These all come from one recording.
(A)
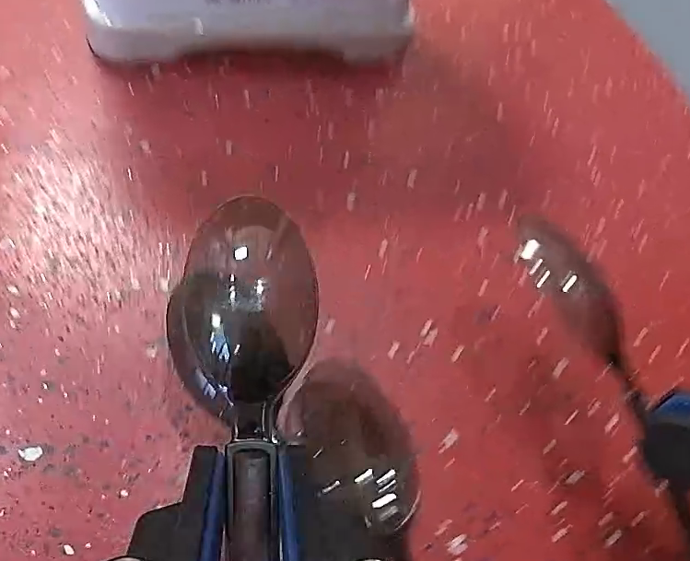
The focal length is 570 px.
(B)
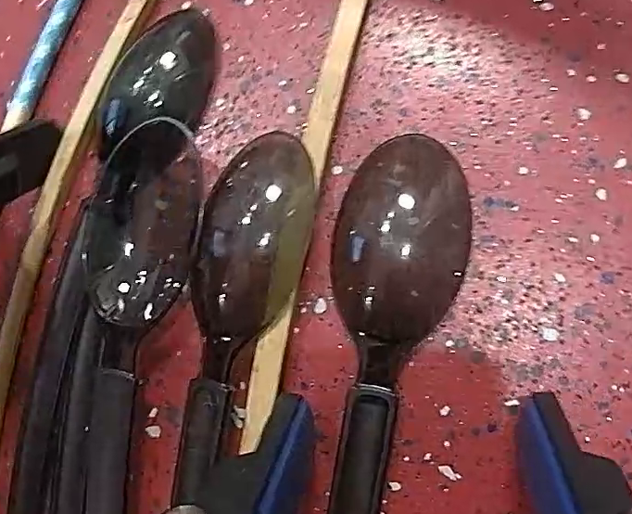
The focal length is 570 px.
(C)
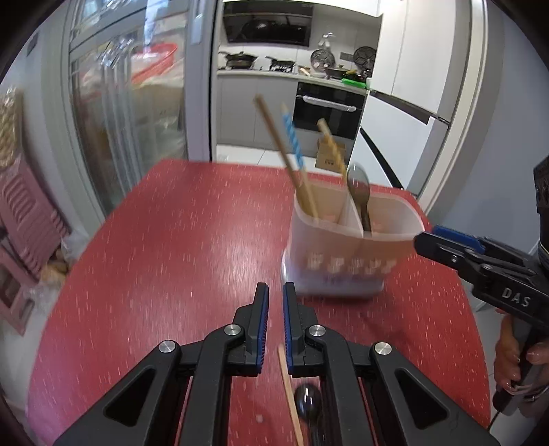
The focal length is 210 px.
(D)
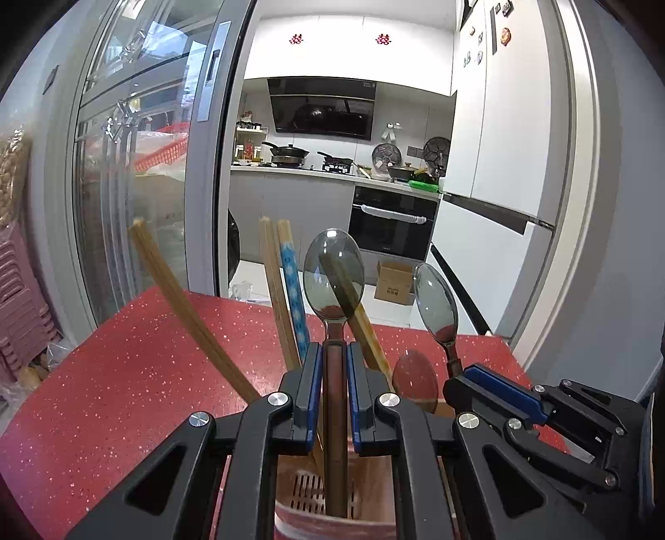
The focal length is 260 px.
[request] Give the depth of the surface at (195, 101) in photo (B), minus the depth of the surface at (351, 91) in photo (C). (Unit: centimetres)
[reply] -127.1 centimeters
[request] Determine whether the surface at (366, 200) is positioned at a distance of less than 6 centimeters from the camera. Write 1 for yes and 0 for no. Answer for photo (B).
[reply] 0
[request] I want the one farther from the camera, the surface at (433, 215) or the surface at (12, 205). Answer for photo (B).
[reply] The surface at (12, 205)
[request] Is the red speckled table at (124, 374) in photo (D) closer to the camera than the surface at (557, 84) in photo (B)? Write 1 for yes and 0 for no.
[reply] 0
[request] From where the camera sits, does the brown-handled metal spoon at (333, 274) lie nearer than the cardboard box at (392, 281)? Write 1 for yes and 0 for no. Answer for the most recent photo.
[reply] 1
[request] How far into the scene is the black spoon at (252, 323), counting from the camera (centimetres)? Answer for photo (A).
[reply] Approx. 12.3 centimeters
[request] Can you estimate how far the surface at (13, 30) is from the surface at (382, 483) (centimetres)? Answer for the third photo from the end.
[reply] Approx. 19.1 centimeters
